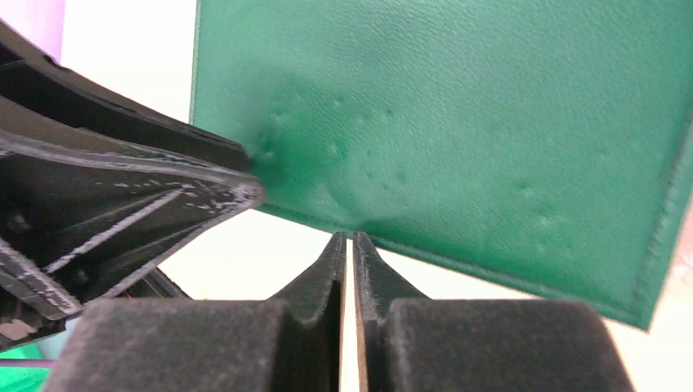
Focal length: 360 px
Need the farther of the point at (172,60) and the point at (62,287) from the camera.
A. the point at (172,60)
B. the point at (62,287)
A

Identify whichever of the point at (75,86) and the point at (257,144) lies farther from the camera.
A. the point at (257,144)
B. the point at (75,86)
A

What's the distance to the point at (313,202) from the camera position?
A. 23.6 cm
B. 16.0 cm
B

